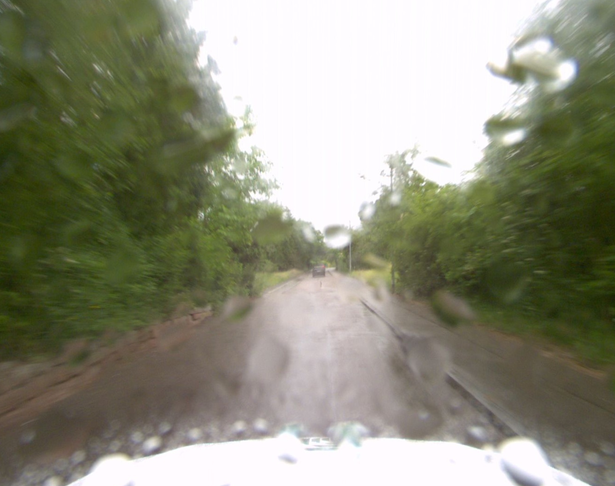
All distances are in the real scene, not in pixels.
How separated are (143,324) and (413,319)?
6531 mm

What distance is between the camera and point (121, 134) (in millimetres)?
5244

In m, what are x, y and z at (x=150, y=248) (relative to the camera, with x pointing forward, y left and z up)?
(8.81, 3.03, -0.12)

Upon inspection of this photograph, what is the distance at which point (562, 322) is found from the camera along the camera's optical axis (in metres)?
6.78

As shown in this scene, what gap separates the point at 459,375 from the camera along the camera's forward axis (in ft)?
18.5

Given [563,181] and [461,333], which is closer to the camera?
[563,181]

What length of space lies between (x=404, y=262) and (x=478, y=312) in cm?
674

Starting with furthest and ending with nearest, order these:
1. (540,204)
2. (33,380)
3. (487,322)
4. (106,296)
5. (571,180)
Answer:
(487,322) → (540,204) → (106,296) → (571,180) → (33,380)

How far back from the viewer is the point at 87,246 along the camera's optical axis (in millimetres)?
6712

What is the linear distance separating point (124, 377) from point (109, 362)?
2.10ft

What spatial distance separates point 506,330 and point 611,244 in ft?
8.25

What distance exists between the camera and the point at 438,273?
13826 millimetres

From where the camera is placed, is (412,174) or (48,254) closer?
(48,254)

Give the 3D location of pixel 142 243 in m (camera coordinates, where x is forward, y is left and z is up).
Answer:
(8.71, 3.14, -0.03)

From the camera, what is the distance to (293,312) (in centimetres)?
1458

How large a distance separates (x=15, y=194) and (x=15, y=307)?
4.14ft

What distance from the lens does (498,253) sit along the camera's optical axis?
8.38m

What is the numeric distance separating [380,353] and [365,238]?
40.6 meters

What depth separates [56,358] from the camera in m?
5.43

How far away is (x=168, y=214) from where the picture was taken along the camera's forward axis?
355 inches

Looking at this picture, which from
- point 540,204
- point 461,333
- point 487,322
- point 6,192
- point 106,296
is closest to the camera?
point 6,192

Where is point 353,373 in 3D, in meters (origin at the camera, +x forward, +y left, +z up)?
(6.53, -0.68, -1.90)

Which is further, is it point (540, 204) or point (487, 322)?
point (487, 322)
